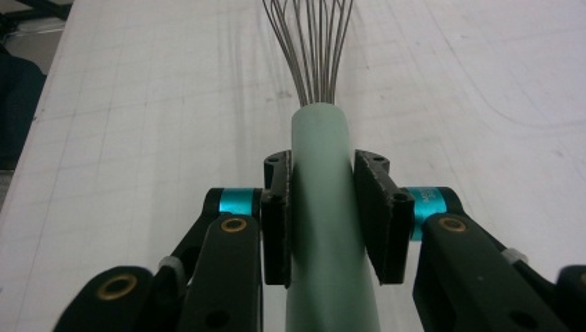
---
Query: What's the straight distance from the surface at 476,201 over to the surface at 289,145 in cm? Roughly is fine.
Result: 9 centimetres
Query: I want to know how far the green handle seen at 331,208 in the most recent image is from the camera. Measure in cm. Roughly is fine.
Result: 8 centimetres
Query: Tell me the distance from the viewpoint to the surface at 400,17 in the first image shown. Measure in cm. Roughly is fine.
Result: 20 centimetres
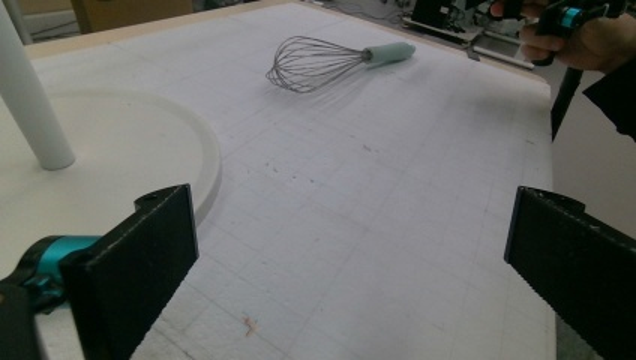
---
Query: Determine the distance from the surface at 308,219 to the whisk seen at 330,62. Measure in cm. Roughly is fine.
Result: 31 centimetres
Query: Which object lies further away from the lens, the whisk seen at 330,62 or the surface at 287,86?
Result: the whisk seen at 330,62
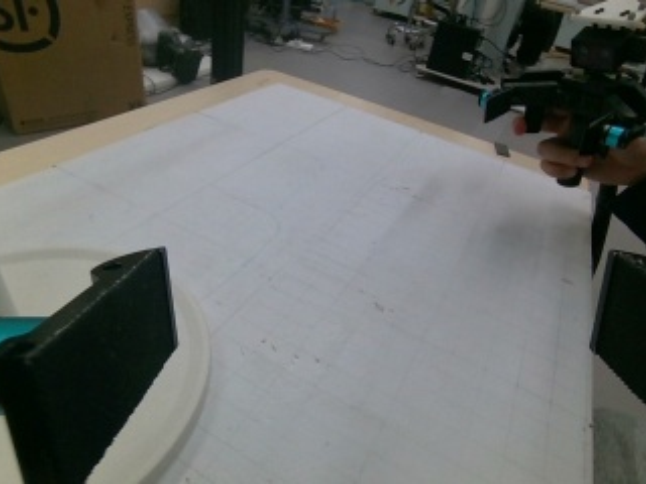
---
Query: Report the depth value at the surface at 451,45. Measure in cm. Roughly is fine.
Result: 325 centimetres
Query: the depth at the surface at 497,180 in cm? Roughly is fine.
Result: 57 centimetres
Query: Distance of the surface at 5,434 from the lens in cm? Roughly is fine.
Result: 21 centimetres
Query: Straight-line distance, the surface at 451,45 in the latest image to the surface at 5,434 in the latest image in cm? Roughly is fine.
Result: 360 centimetres
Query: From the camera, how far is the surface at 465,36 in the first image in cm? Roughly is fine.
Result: 19 centimetres
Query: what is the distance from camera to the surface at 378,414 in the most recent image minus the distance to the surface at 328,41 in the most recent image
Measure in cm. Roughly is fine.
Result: -354 centimetres
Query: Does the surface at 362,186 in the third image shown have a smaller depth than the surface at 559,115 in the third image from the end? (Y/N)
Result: N
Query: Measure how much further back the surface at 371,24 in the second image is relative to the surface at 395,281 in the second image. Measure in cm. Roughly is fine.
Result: 46 centimetres
